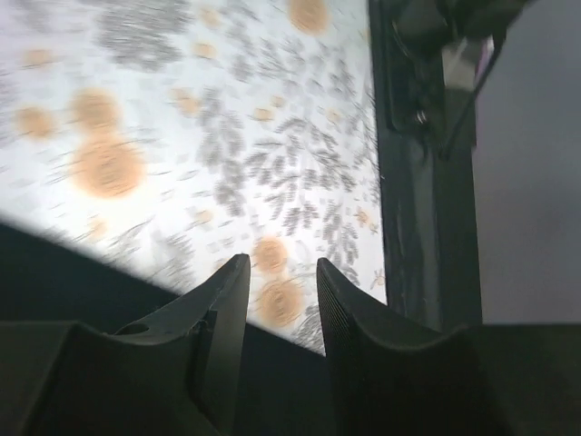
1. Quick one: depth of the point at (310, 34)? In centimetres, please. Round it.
Its depth is about 32 cm.
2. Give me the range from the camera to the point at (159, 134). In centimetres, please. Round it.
I'd say 27 cm.
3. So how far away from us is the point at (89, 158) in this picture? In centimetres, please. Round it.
About 25 cm.
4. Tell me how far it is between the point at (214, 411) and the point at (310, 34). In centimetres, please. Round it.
I'd say 32 cm.
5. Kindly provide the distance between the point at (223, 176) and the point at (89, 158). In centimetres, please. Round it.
About 10 cm apart.
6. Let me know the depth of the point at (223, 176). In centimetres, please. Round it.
That's 29 cm.
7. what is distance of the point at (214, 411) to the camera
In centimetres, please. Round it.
About 8 cm from the camera.
